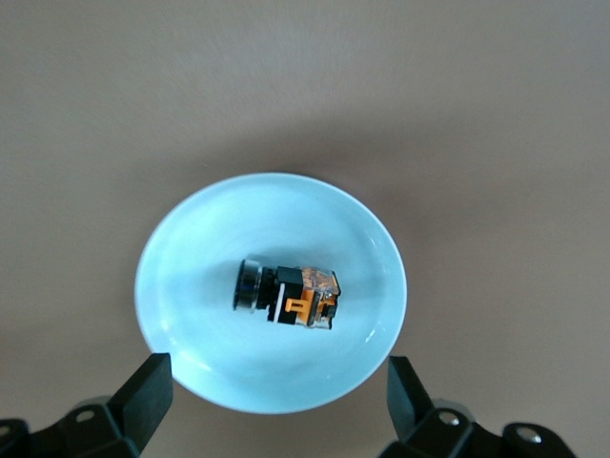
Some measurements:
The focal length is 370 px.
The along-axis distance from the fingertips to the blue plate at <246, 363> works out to 4.8 inches.
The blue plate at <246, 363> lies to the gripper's left.
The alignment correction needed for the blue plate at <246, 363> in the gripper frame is 1.4 inches to the left and 2.3 inches down.
